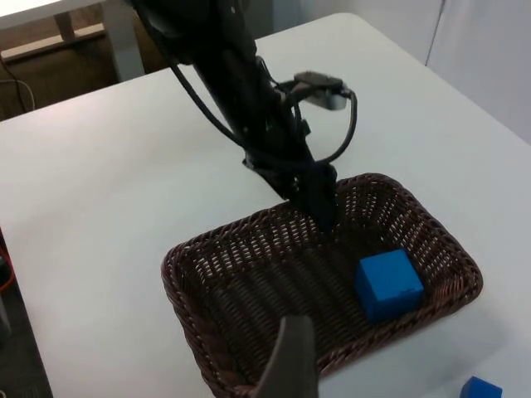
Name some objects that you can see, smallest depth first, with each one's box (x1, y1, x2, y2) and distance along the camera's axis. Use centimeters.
blue cube: [354, 250, 424, 323], 50.7 cm
brown wicker basket: [163, 174, 483, 396], 57.2 cm

